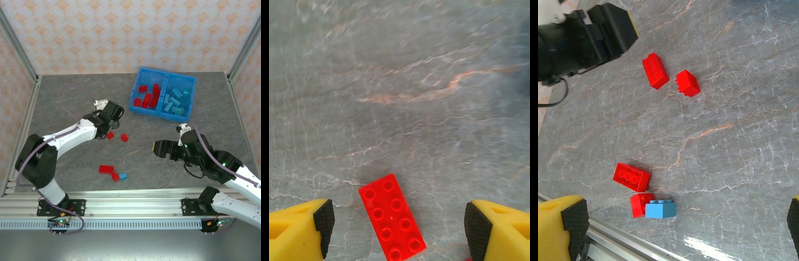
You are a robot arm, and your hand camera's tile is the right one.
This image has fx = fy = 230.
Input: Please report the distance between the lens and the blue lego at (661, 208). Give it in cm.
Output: 31.2 cm
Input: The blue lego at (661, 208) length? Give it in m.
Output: 0.043 m
